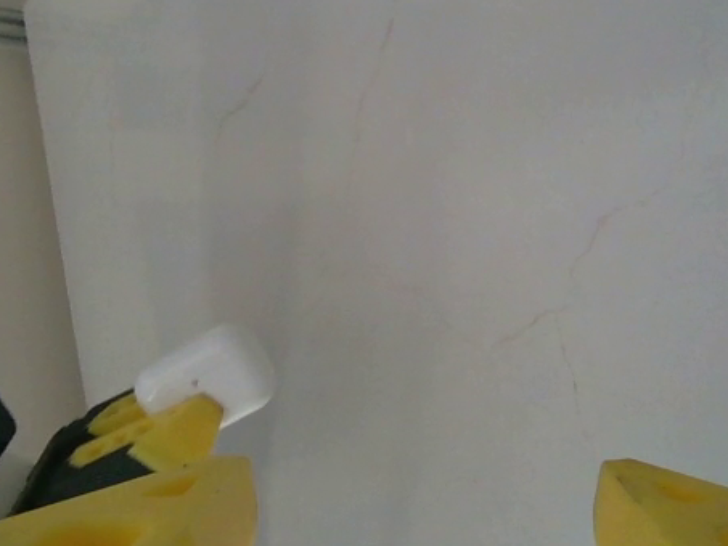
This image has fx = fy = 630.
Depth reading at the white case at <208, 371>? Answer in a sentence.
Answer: The white case at <208, 371> sits about 29.1 cm away.
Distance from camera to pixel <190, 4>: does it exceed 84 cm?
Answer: no
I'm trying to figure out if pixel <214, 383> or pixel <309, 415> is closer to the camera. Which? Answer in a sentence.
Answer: Pixel <214, 383> is the nearer one.
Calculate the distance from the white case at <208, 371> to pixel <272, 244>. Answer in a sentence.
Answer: My estimate is 17.3 cm.
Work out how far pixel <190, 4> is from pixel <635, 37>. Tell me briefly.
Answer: Straight line: 37.6 cm.
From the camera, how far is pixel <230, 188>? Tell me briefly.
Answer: Looks like 48.6 cm.
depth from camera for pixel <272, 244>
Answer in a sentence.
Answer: That's 45.1 cm.
